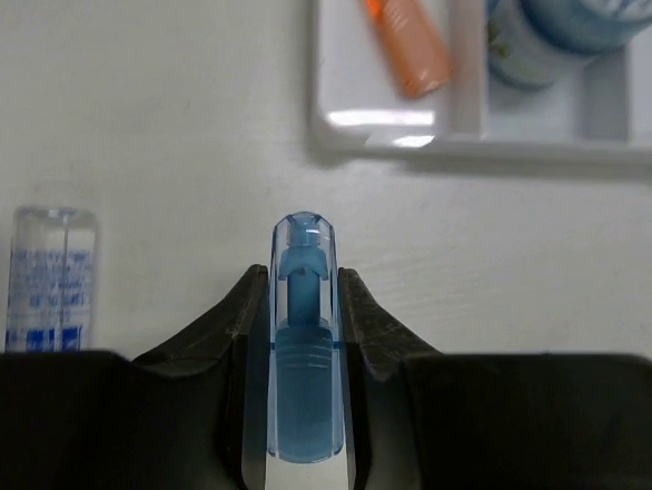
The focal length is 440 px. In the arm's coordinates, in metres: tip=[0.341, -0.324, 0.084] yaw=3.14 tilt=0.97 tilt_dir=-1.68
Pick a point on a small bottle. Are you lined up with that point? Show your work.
Small bottle: pixel (52, 238)
Going straight down, the gripper lands at: (309, 276)
Offset right in the picture ≈ -0.114 m
Offset up in the picture ≈ 0.017 m
Picture right, in the arm's axes = (cos(yaw), sin(yaw)) = (cos(3.14), sin(3.14)) = (-1.000, 0.002)
Picture up, in the arm's axes = (-sin(yaw), cos(yaw)) = (-0.002, -1.000)
Move = offset right * picture right + offset up * picture up = -0.114 * (-1.000, 0.002) + 0.017 * (-0.002, -1.000) = (0.114, -0.017) m
Target = tip + move = (0.341, -0.324) + (0.114, -0.017) = (0.455, -0.341) m
Distance to move = sqrt(0.114^2 + (-0.017)^2) = 0.115 m
Lined up (within 0.02 m)? 0.115 >= 0.02, so no
